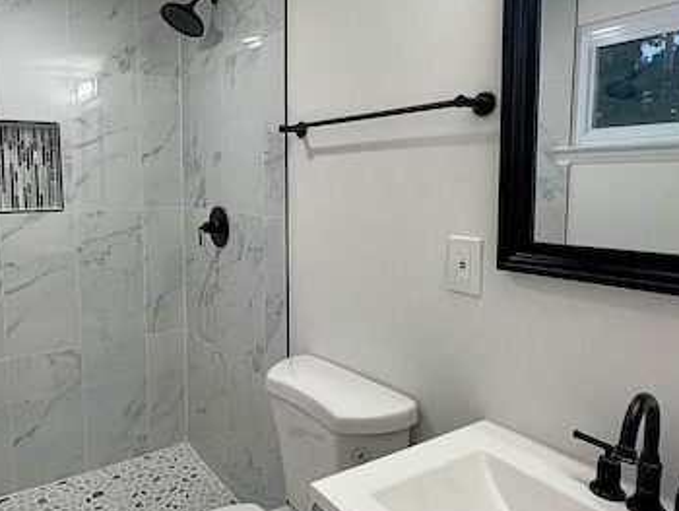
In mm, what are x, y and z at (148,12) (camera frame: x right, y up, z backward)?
(-852, 1078, -2092)

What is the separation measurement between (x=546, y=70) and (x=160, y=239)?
1757 mm

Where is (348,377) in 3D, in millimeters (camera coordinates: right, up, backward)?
(5, -330, -1456)

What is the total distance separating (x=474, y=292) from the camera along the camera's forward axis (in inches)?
47.1

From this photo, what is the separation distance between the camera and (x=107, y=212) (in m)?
2.09

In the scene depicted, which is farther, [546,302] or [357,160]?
[357,160]

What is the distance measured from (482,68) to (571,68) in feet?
0.57

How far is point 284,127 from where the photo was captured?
1.60 meters

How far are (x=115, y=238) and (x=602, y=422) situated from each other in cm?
185

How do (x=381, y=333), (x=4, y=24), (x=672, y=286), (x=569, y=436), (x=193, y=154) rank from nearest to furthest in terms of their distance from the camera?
(x=672, y=286), (x=569, y=436), (x=381, y=333), (x=4, y=24), (x=193, y=154)

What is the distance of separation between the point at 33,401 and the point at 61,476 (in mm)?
385

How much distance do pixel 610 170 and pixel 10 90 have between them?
197 cm

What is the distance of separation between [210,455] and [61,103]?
5.51 ft

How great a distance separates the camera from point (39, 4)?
5.89 feet

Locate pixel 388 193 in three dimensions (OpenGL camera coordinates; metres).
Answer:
(0.11, 0.16, -1.35)

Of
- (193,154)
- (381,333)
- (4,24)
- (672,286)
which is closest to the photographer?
(672,286)

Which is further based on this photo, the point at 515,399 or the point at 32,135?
the point at 32,135

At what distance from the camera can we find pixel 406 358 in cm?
136

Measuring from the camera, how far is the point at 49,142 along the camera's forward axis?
1914 mm

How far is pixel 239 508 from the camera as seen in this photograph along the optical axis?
56.8 inches

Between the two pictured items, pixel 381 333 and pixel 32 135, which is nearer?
pixel 381 333

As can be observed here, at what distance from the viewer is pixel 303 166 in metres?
1.61

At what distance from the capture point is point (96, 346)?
2.15 metres
